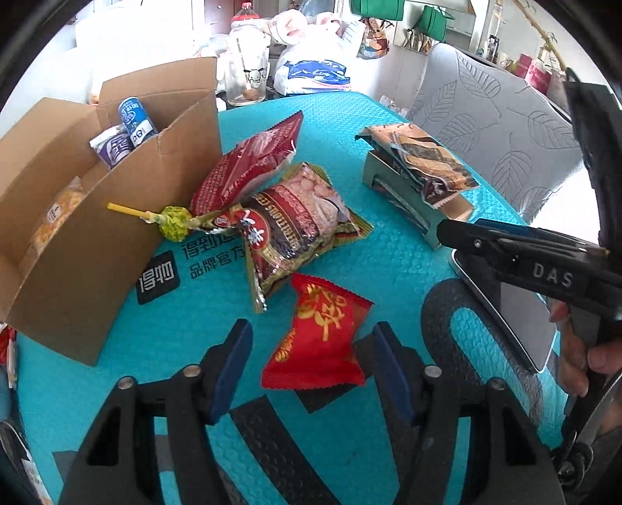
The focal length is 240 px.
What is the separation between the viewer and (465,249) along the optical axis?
12.6 centimetres

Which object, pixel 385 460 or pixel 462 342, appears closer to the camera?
pixel 385 460

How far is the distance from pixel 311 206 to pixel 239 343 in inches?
3.36

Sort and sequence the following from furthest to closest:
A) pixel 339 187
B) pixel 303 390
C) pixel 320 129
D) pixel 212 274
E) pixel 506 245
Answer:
pixel 320 129, pixel 339 187, pixel 212 274, pixel 303 390, pixel 506 245

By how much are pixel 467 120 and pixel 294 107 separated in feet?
1.244

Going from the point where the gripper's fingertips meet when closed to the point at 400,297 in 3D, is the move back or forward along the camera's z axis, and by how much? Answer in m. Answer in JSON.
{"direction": "forward", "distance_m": 0.026}

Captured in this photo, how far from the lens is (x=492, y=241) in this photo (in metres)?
0.099

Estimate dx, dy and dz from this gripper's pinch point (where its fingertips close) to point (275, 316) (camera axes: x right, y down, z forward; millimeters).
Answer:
(-21, -1, 14)

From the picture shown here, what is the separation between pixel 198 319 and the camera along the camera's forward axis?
139mm

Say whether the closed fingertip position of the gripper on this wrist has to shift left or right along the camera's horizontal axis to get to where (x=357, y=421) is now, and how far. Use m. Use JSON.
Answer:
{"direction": "right", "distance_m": 0.027}

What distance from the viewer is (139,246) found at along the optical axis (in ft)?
0.464

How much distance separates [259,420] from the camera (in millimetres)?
109

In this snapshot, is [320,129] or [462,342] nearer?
[462,342]

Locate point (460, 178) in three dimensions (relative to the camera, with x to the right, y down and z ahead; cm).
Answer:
(11.1, -6.2, 14.3)

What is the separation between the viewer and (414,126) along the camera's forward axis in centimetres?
18.2

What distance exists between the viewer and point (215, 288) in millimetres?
152

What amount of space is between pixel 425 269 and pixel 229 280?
145 millimetres

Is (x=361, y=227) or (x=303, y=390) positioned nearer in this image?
(x=303, y=390)

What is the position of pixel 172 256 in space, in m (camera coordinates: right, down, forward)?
(-0.107, -0.005, 0.163)

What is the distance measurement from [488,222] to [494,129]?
37.7cm

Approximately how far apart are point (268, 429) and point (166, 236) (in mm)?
150

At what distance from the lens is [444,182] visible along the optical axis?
14.0cm

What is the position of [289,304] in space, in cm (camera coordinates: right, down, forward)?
(-1.3, 2.7, 15.0)

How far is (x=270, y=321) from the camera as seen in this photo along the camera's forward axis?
14.2cm

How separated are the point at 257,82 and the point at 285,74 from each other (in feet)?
0.197

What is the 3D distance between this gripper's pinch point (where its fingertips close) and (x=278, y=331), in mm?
22

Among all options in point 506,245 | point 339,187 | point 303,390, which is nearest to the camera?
point 506,245
